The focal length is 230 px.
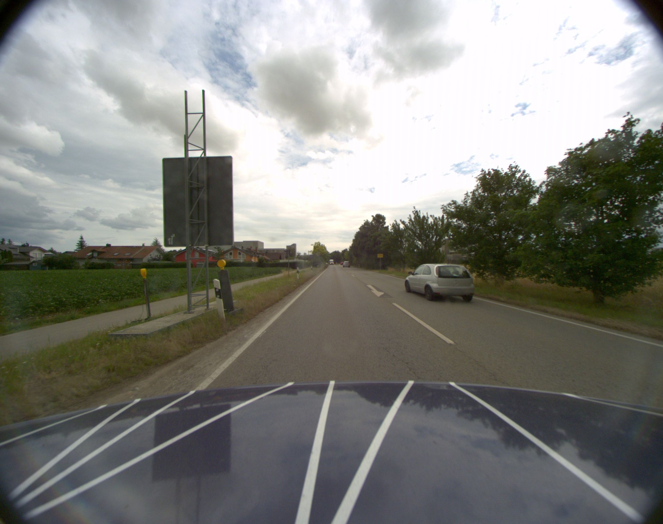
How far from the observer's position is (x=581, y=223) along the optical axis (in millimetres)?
7536

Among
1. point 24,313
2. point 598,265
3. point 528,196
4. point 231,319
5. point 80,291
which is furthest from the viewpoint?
point 528,196

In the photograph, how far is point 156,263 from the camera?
58304mm

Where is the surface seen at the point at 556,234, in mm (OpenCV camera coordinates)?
(7541, -1021, 7859)

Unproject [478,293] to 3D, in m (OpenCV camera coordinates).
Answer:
(4.20, 0.85, 6.73)

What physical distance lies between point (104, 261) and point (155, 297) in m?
72.5

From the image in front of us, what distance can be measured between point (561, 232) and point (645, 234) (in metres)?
2.11

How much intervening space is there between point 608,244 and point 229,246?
439 inches

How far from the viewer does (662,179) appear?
6.79m

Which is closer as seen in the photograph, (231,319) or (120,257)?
(231,319)

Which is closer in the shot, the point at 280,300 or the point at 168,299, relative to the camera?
the point at 280,300

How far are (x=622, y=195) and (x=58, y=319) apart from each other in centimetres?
1797

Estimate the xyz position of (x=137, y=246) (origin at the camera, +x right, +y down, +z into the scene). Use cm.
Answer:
(-5636, -514, 6712)

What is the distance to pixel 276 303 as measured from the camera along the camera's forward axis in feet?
29.6

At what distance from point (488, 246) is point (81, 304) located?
18.1 metres

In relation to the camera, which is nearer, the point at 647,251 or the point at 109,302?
the point at 647,251

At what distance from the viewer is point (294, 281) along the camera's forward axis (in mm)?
17157

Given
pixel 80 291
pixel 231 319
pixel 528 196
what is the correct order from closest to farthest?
1. pixel 231 319
2. pixel 80 291
3. pixel 528 196

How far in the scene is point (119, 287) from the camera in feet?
37.7

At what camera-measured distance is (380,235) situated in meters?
43.0

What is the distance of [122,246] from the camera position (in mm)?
67236

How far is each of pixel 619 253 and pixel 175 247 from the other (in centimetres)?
1323

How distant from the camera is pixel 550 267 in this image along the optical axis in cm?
925
